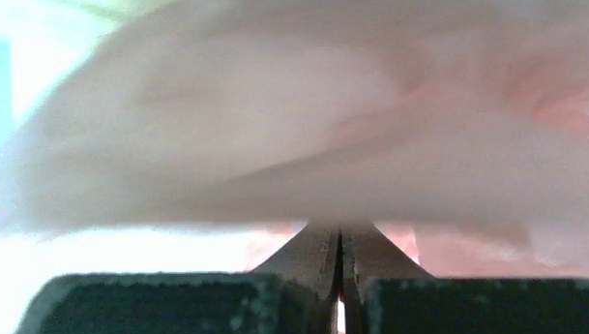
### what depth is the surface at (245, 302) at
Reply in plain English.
3.5 centimeters, roughly.

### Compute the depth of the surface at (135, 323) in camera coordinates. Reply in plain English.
3.5 centimeters or so.

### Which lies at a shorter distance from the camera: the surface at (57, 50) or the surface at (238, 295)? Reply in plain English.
That would be the surface at (238, 295).

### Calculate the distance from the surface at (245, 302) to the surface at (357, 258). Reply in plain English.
The distance is about 5.7 centimeters.

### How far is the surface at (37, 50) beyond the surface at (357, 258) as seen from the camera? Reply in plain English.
Just about 40.2 centimeters.

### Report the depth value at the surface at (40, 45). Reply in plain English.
Approximately 48.7 centimeters.

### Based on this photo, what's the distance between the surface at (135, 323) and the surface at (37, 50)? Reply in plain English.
Around 54.9 centimeters, point to point.

